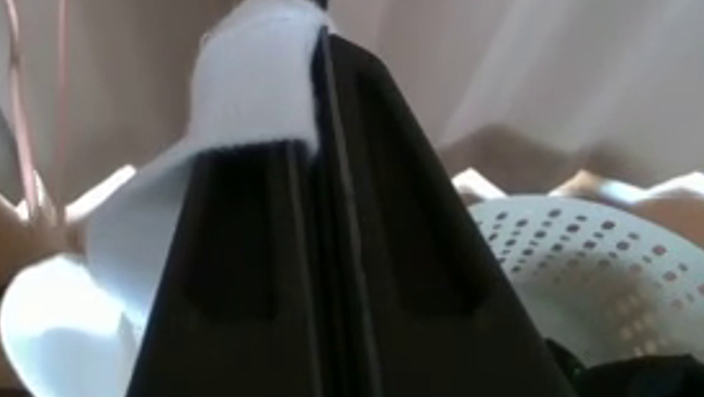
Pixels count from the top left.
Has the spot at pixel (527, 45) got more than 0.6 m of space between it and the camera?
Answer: Yes.
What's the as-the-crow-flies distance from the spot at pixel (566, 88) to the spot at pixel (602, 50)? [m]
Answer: 0.105
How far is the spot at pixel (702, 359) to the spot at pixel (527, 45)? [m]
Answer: 0.471
